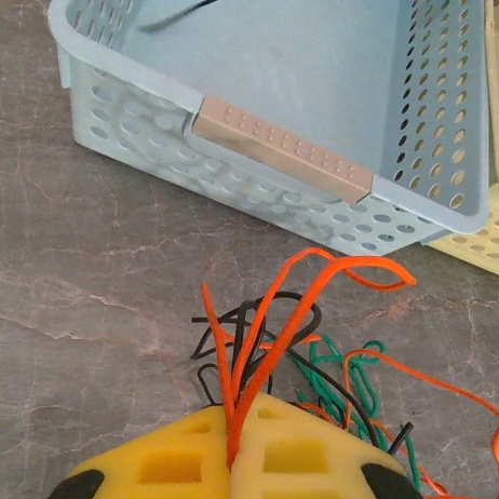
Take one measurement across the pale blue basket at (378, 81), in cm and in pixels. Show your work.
True size ≈ 21.4 cm
Edges: (73, 127), (487, 127)
Apparent size = 487 − 73 = 414 px
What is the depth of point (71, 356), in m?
0.20
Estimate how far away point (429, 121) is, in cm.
26.6
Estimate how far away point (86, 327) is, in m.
0.20
